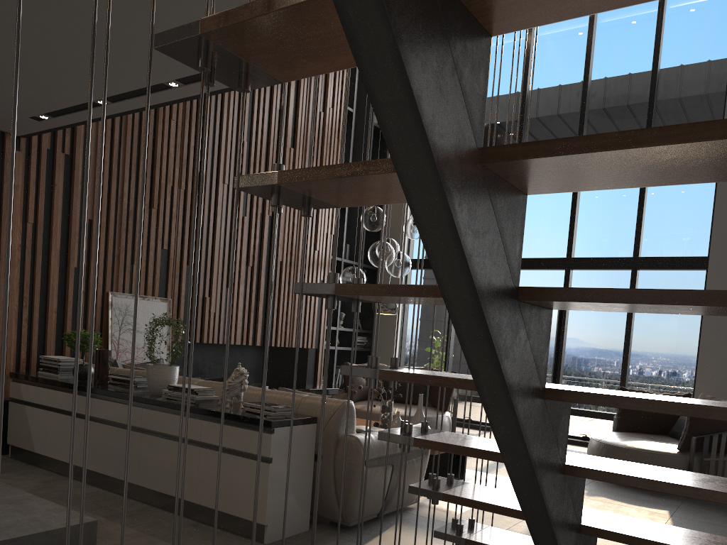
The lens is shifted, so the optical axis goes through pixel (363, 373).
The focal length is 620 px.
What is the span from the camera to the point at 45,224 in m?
5.42

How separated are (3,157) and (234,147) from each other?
2621 mm

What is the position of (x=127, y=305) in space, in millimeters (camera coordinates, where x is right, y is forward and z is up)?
(-2321, 6110, 670)

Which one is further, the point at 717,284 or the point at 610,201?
the point at 610,201

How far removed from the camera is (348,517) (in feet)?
12.4

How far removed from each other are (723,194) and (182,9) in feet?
22.2

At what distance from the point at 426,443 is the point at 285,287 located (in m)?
6.29

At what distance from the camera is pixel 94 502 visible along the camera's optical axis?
4022 mm

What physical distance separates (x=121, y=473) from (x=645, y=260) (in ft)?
22.3

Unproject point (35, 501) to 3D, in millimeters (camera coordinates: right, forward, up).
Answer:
(-1665, 3152, -648)

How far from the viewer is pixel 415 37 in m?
0.90

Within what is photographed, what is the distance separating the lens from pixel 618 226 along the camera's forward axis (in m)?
8.24

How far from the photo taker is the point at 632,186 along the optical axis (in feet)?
3.88

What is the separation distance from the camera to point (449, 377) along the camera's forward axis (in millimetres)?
1679

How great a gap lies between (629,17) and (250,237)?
576cm

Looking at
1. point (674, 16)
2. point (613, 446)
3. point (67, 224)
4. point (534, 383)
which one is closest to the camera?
point (534, 383)

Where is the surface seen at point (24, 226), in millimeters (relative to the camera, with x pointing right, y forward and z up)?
(-2880, 5278, 1248)

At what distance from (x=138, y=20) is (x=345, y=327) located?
22.7 ft

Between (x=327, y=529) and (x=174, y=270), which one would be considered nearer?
(x=327, y=529)

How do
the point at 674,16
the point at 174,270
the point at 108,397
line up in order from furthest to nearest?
the point at 674,16 → the point at 174,270 → the point at 108,397

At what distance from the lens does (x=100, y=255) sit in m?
5.85

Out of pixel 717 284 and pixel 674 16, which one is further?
pixel 674 16

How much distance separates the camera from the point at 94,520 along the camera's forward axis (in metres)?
2.93
